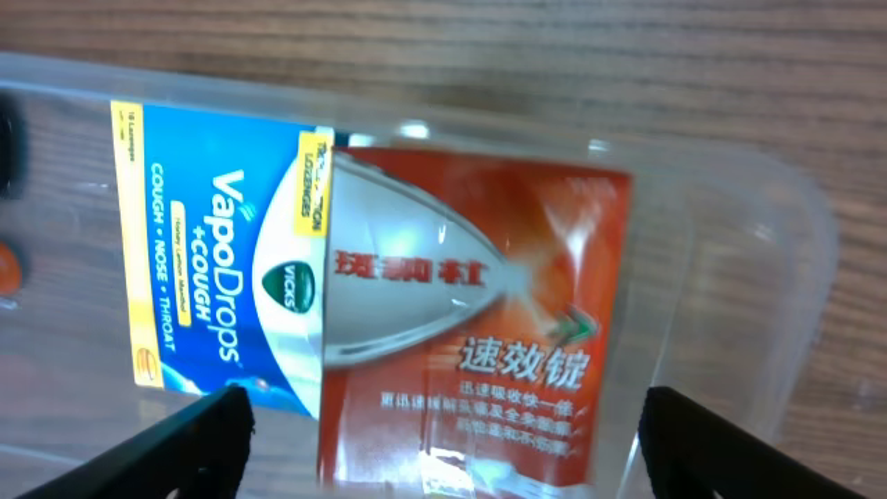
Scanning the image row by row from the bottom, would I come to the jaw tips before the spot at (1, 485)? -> no
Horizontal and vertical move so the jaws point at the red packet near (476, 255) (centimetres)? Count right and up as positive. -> [+0.9, +2.6]
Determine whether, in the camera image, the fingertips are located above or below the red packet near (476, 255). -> below
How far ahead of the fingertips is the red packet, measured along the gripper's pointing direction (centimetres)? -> 2.3
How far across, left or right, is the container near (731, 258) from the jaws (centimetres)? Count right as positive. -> +11.2
